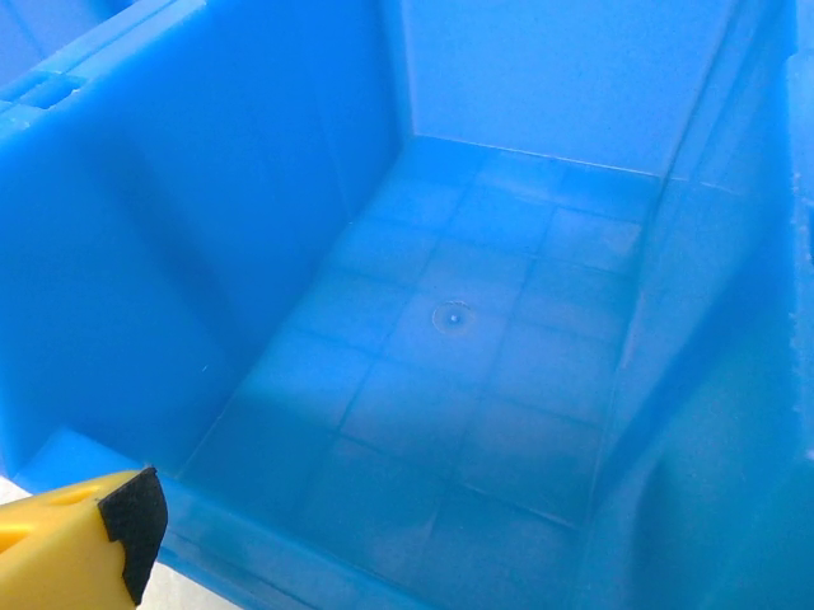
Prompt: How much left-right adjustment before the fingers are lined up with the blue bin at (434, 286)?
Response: right 1.2cm

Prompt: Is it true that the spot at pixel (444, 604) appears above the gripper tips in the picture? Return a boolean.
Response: false

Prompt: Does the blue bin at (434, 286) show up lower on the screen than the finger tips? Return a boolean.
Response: false

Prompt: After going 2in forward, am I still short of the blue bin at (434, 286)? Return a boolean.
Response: true

